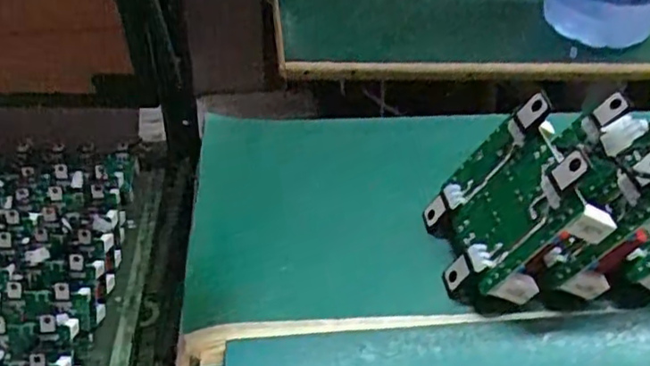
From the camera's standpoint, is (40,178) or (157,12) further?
(40,178)

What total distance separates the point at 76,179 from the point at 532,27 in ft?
2.345

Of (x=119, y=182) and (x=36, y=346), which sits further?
(x=119, y=182)

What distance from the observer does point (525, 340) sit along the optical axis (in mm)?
326

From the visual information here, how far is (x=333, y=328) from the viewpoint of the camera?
32.7 cm

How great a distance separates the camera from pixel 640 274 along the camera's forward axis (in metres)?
0.339

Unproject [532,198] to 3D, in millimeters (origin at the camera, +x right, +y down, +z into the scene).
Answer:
(105, 8, 326)

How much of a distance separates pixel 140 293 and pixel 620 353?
57.9 cm

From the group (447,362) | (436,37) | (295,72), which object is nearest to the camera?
(447,362)

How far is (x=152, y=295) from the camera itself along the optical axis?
0.772m

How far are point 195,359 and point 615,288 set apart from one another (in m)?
0.222

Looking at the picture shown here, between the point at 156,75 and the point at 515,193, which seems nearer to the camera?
the point at 515,193

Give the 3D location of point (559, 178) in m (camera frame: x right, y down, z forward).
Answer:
(0.111, -0.002, 0.307)

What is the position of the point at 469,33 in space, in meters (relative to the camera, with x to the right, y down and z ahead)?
(0.239, -0.247, 1.067)

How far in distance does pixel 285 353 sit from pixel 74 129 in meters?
0.763

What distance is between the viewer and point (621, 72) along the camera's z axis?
571 millimetres

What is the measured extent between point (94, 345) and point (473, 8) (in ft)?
2.429

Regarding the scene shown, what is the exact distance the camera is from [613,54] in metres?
0.603

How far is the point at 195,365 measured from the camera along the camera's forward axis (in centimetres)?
32.0

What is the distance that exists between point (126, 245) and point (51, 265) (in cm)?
12.9

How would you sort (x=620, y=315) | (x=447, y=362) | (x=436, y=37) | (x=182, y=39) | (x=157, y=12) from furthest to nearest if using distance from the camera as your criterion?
(x=436, y=37) > (x=182, y=39) > (x=157, y=12) > (x=620, y=315) > (x=447, y=362)

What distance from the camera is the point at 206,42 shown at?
0.771m

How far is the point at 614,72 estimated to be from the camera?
0.572 metres
